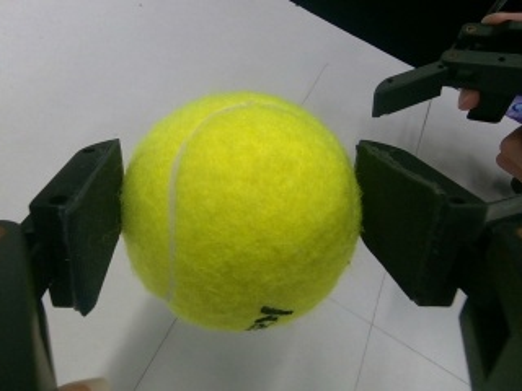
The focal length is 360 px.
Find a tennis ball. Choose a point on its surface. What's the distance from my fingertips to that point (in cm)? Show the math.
Where the fingertips would meet: pixel (230, 180), depth ≈ 10.8 cm
Tennis ball: pixel (242, 215), depth ≈ 7.9 cm
Ahead = object depth − fingertip depth = 7.9 − 10.8 = -2.9 cm
Right of the fingertips ≈ 0.1 cm
Down from the fingertips ≈ 0.9 cm
Straight-line distance = √(ahead² + right² + down²) = √((-2.9)² + 0.1² + 0.9²) = 3.0 cm
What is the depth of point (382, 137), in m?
0.269
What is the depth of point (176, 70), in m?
0.251
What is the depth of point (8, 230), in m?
0.073
